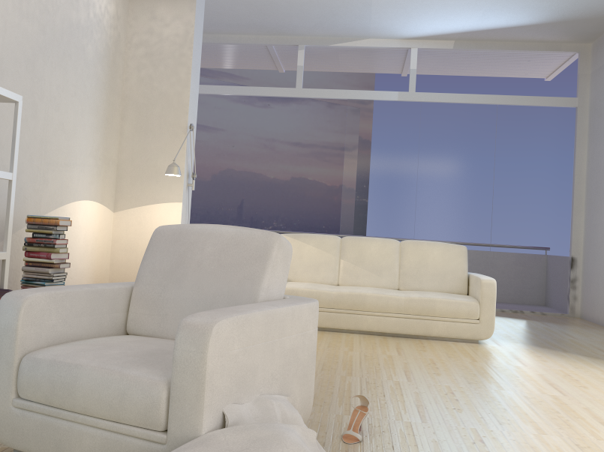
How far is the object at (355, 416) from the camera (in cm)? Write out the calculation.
Edge pixels: (361, 394), (350, 443)
Real size ~ 21.5 cm
Size in the image = sqrt((361 - 350)**2 + (443 - 394)**2) = 50 px
Focal length ~ 670 px
Depth = focal length * real size / size in the image = 670 * 21.5 / 50 = 288.1 cm
